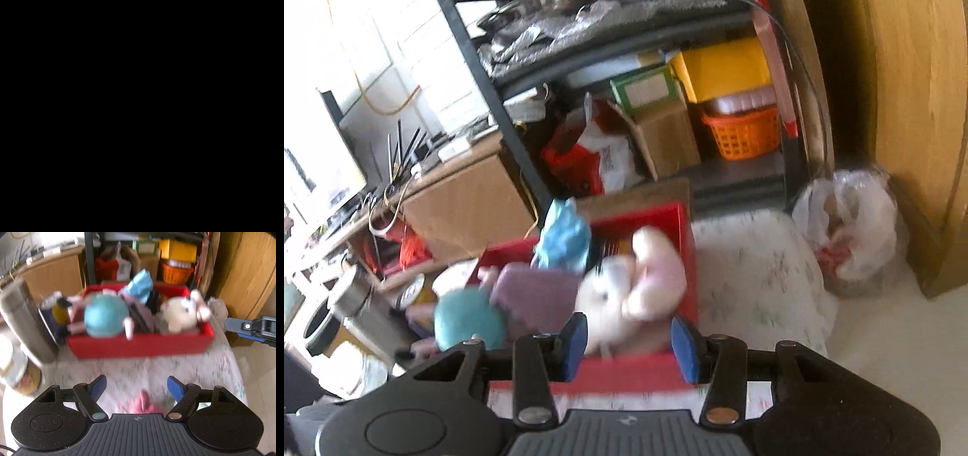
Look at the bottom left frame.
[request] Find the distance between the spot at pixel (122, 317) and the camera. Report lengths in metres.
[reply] 0.183 metres
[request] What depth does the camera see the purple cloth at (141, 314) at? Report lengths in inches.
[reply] 8.8 inches
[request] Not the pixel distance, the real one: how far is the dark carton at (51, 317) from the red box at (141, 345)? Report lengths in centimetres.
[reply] 17.8 centimetres
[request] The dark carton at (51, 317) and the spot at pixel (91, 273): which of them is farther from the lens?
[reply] the spot at pixel (91, 273)
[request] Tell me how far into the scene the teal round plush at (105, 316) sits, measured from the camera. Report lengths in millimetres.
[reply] 172 millimetres
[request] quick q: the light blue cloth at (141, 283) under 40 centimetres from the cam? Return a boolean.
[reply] true
